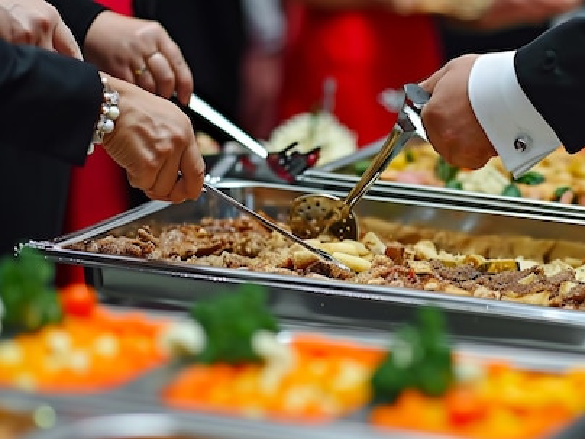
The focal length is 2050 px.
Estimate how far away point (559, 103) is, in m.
1.55
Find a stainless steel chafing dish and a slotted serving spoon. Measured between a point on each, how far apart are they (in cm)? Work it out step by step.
Stainless steel chafing dish: pixel (462, 315), depth ≈ 149.1 cm
Slotted serving spoon: pixel (341, 210), depth ≈ 176.6 cm
Offset across the image ≈ 13.2 cm
Depth offset = 176.6 - 149.1 = 27.5 cm
Total distance = √(offset across the image² + depth offset²) = √(13.2² + 27.5²) = 30.5 cm
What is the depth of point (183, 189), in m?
1.61
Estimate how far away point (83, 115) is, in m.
1.50
